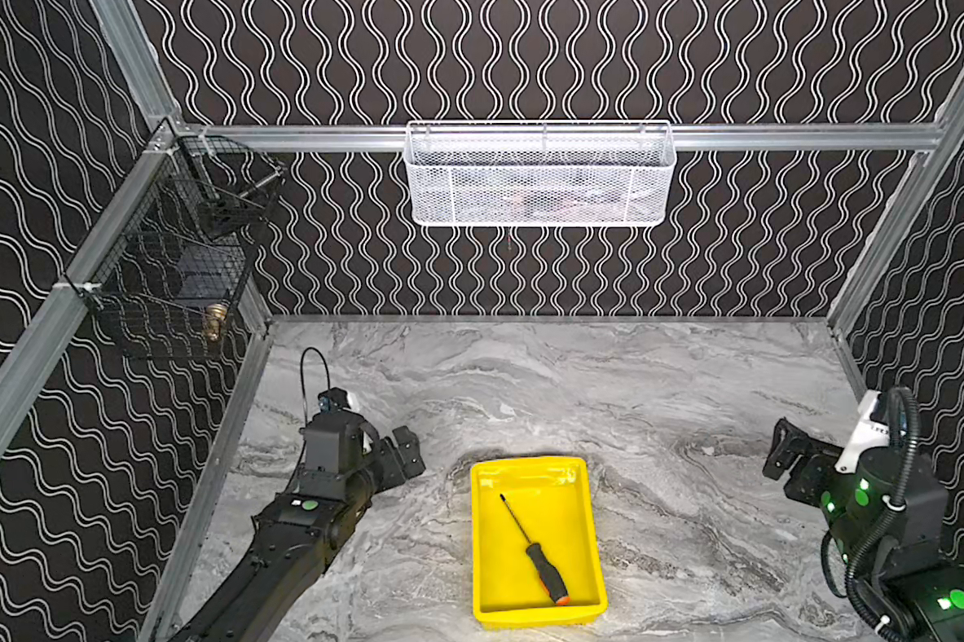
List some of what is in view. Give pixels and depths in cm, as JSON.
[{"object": "black orange screwdriver", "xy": [548, 578], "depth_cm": 87.6}, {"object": "yellow plastic bin", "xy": [552, 500], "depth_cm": 96.5}, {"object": "aluminium corner frame post", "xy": [895, 229], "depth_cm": 106.7}]
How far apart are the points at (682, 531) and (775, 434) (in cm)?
29.7
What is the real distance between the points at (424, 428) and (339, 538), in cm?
45.0
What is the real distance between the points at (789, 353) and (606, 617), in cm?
64.4
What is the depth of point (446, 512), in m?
0.97
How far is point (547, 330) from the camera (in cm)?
122.0
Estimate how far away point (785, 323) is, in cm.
122.5
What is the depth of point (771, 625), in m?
0.86
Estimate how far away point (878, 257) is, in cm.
111.3
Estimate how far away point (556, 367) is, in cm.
116.0
